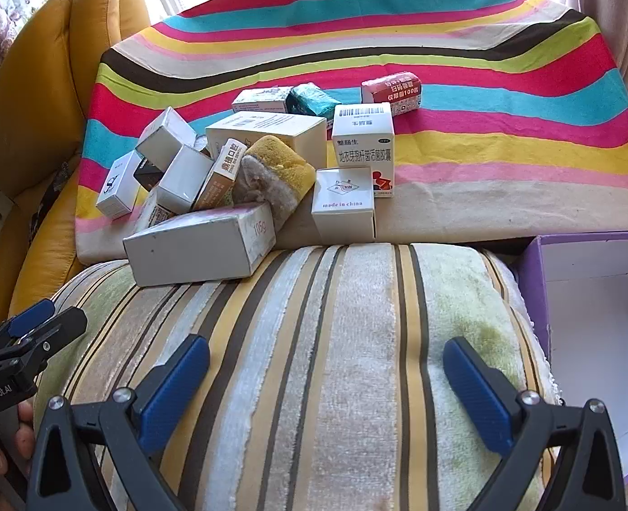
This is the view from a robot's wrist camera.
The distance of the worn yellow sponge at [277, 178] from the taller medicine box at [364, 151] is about 6.0 centimeters.
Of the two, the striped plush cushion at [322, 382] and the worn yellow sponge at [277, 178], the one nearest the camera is the striped plush cushion.
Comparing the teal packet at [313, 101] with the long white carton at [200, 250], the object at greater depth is the teal packet.
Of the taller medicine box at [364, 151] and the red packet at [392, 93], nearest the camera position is the taller medicine box.
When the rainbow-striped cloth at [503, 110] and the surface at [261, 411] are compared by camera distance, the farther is the rainbow-striped cloth at [503, 110].
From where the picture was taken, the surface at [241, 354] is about 10.3 centimeters away.
